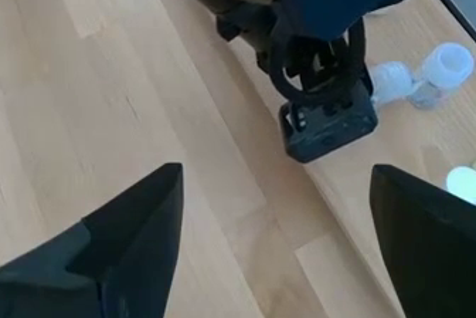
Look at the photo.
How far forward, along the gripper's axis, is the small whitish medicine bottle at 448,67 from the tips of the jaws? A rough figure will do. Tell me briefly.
The small whitish medicine bottle at 448,67: 237 millimeters.
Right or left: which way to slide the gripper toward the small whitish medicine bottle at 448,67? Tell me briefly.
Right, no doubt.
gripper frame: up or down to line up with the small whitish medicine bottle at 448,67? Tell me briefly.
Go down.
